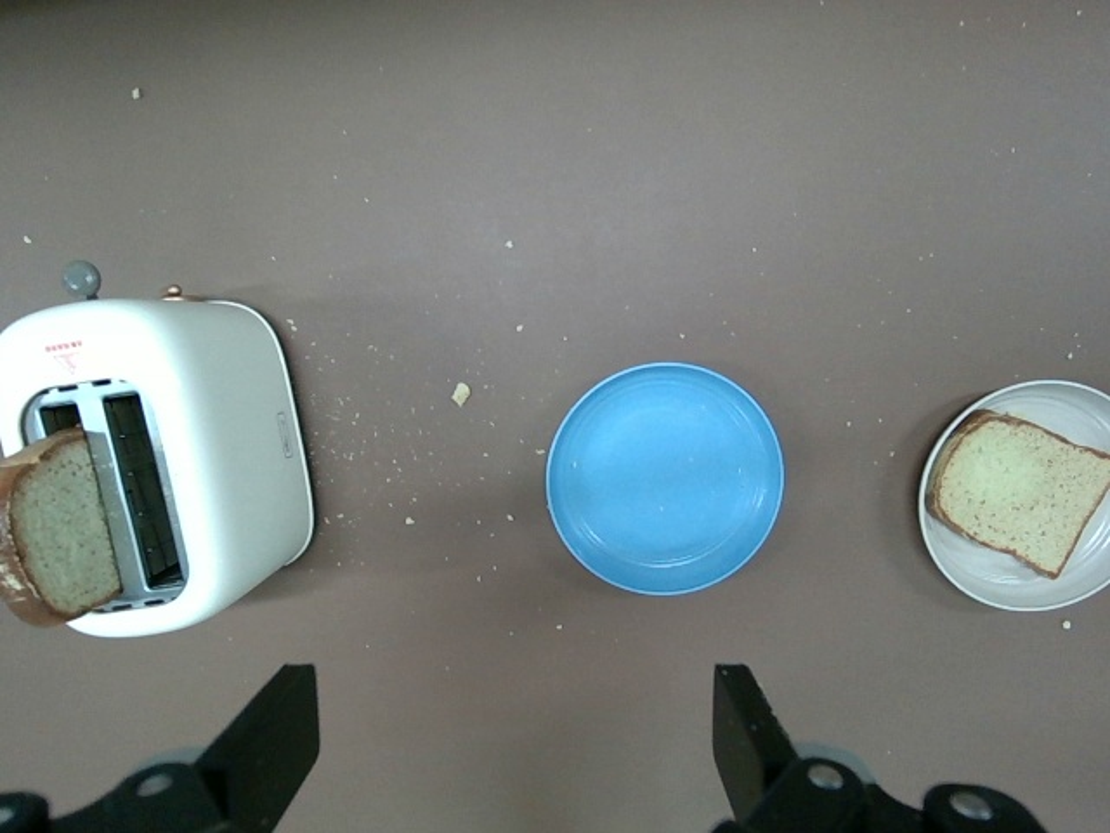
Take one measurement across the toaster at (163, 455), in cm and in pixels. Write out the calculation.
True size ≈ 21.1 cm
Opposite edges: (104, 301), (222, 607)
Apparent size = sqrt((222 - 104)^2 + (607 - 301)^2) = 328 px
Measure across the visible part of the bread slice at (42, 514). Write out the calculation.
True size ≈ 10.4 cm
Opposite edges: (26, 446), (68, 618)
Apparent size = sqrt((68 - 26)^2 + (618 - 446)^2) = 177 px
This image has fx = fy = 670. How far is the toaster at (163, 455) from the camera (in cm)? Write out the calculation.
Depth = focal length * true size / apparent size = 670 * 21.1 / 328 = 43.1 cm
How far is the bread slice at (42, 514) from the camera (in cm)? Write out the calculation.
Depth = focal length * true size / apparent size = 670 * 10.4 / 177 = 39.4 cm
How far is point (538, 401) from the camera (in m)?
0.579
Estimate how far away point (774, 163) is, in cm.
54.8
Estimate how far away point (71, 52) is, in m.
0.546
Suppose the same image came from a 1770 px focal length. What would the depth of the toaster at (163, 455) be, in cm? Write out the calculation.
Depth = focal length * true size / apparent size = 1770 * 21.1 / 328 = 113.9 cm
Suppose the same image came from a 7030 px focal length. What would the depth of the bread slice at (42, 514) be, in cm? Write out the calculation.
Depth = focal length * true size / apparent size = 7030 * 10.4 / 177 = 413.1 cm
